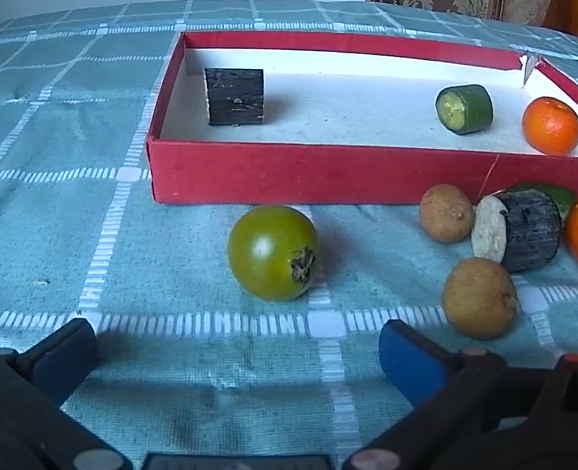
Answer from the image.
Estimate how far from the lens pixel (500, 85) is.
0.385 m.
Based on this photo, what's the distance between pixel (500, 85) and pixel (520, 237)?
0.265 m.
Could you estimate how far pixel (506, 113) is from the camera?
0.342 m.
What's the distance to pixel (28, 196) from the camera position?
0.220 m.
How far from the camera would you say pixel (329, 96) is?
0.328 m.
How far is pixel (329, 96) away from pixel (28, 196)?
0.213 m.
how far away is pixel (307, 384) from the camera in this shot
0.150 m.
Depth to pixel (25, 299), please.
0.166 m.
